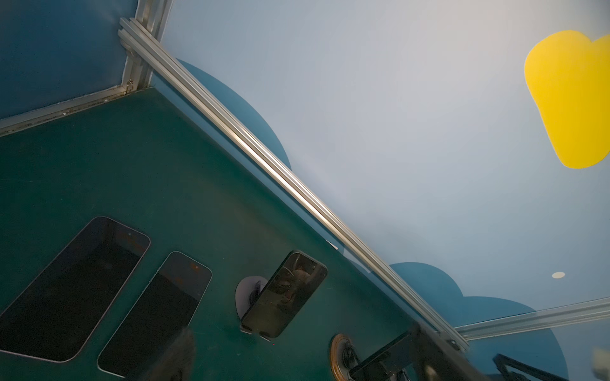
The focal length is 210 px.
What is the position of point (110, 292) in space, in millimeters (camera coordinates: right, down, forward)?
(-229, 91, 255)

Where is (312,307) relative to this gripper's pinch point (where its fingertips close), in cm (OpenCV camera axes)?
(2.7, 14.9, 37.5)

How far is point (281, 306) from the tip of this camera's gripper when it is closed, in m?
0.245

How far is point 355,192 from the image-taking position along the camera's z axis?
1.722ft

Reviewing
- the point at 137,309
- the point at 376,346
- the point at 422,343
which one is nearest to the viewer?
the point at 422,343

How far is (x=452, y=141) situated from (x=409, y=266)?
0.359m

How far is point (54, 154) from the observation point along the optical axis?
0.283 metres

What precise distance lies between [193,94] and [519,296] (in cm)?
98.2

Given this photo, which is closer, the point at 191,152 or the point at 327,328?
the point at 191,152

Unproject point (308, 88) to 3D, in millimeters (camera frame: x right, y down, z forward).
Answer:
(14, -219, 410)

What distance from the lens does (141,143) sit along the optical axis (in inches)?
14.64

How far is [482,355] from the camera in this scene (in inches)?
27.60

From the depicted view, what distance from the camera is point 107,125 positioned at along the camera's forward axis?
346 millimetres

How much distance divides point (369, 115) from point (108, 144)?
0.452 m

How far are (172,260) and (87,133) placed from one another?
0.728ft

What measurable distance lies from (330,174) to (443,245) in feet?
1.174

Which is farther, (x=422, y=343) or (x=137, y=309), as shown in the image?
(x=137, y=309)

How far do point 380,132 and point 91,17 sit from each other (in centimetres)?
48.8

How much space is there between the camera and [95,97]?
362mm

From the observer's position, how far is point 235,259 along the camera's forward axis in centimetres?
39.4

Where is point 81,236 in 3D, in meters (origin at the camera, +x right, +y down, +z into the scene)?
(-0.269, 0.028, 0.260)

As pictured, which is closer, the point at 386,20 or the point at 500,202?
the point at 386,20

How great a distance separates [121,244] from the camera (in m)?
0.284

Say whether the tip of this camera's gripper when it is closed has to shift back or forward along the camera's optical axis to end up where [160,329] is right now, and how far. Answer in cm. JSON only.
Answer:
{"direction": "forward", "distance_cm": 17.7}

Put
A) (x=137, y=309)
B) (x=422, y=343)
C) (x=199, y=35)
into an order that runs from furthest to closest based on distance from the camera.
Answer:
(x=199, y=35)
(x=137, y=309)
(x=422, y=343)

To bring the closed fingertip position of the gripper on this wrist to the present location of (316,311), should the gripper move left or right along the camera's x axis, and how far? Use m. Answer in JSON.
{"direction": "right", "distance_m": 0.035}

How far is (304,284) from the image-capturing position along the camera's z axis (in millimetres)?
316
